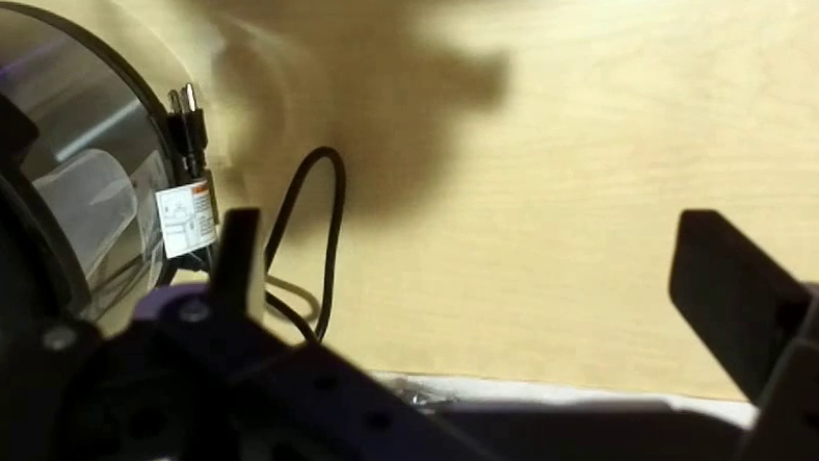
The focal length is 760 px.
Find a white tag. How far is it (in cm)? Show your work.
Location: (185, 201)
Opposite edges: (181, 186), (193, 251)
Span in the image = √((193 - 181)² + (251 - 186)²) = 66 px
Real span ≈ 4.6 cm
Distance from the camera = focal length · real span / span in the image = 760 · 4.6 / 66 = 53.0 cm
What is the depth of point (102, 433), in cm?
11.2
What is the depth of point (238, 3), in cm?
53.9
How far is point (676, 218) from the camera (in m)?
0.538
